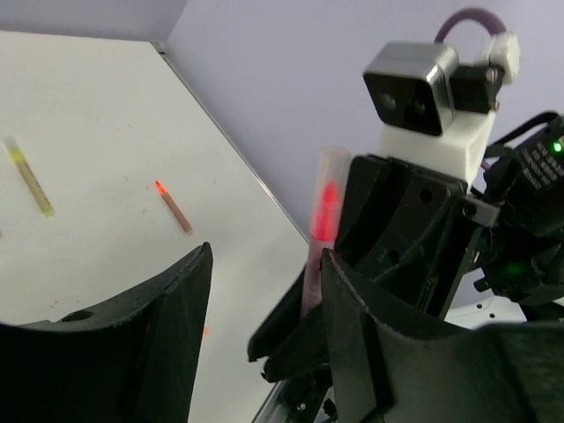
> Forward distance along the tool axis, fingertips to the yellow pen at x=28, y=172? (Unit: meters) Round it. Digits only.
0.24
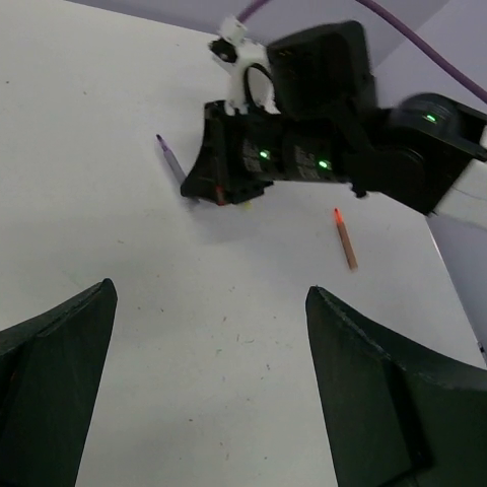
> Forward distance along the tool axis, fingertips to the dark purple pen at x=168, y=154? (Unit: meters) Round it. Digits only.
0.33
